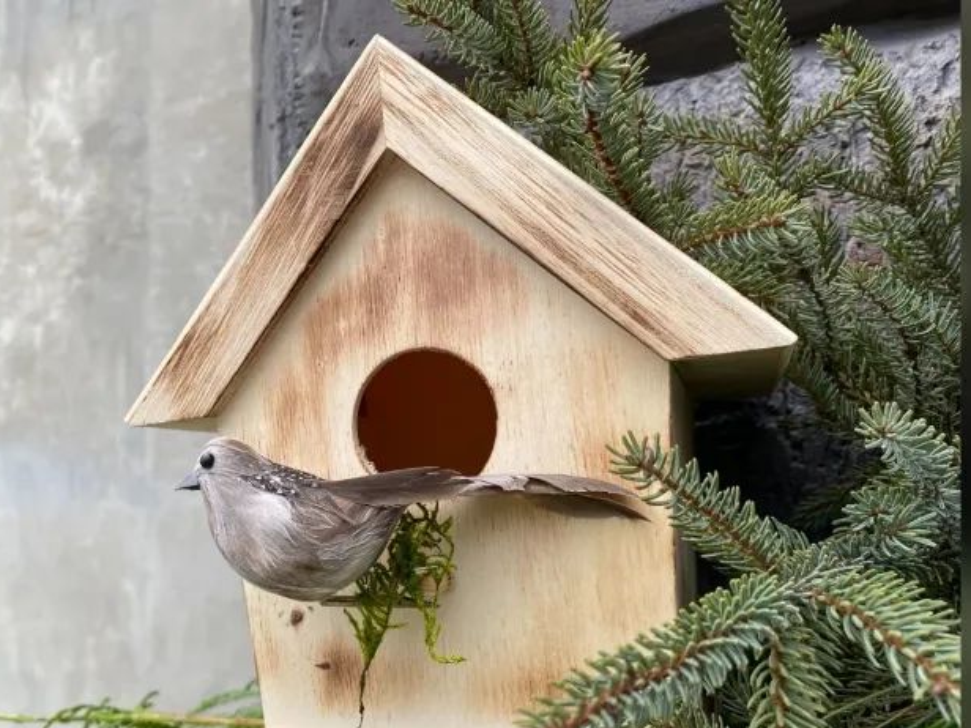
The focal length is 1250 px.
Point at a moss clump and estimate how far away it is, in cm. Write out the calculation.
Pixel: (404, 588)
Endpoints: (358, 724), (437, 508)
Apparent span = √((437 - 358)² + (724 - 508)²) = 230 px
Physical span ≈ 7.1 cm
Distance from the camera = focal length × physical span / apparent span = 1250 × 7.1 / 230 = 38.6 cm
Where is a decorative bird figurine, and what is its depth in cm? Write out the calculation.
Pixel: (342, 514)
Endpoints: (207, 520), (631, 495)
Apparent span = √((631 - 207)² + (520 - 495)²) = 425 px
Physical span ≈ 12.5 cm
Distance from the camera = focal length × physical span / apparent span = 1250 × 12.5 / 425 = 36.8 cm
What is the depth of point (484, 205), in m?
0.378
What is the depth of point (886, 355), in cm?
42.9
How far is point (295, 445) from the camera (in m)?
0.413
